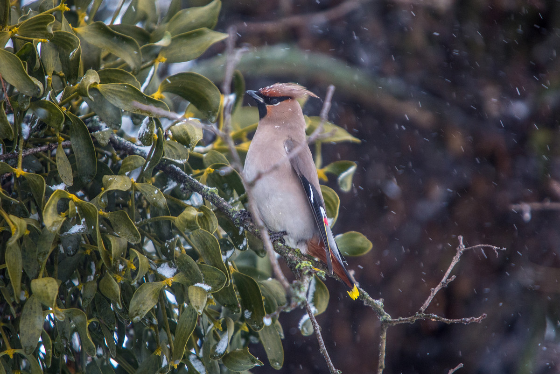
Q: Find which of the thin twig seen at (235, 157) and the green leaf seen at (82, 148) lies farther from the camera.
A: The green leaf is more distant.
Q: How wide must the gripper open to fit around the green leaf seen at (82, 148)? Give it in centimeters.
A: 1.8 cm wide.
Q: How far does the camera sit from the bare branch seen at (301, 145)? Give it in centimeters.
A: It's roughly 57.2 cm from the lens.
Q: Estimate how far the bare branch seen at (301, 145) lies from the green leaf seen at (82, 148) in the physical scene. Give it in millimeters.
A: Somewhere around 189 mm.
